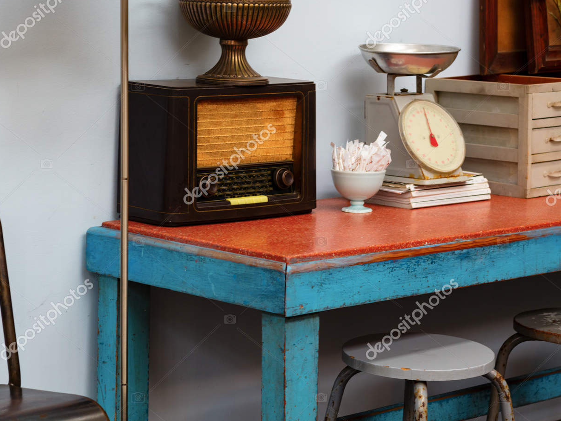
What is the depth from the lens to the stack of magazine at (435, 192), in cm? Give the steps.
Edge pixels: (366, 200), (490, 193)
Actual size parallel to the image plane: about 35.5 cm
Size in pixels = sqrt((490 - 366)^2 + (200 - 193)^2) = 124 px
Focal length: about 960 px
Depth = focal length * actual size / size in pixels = 960 * 35.5 / 124 = 274.8 cm
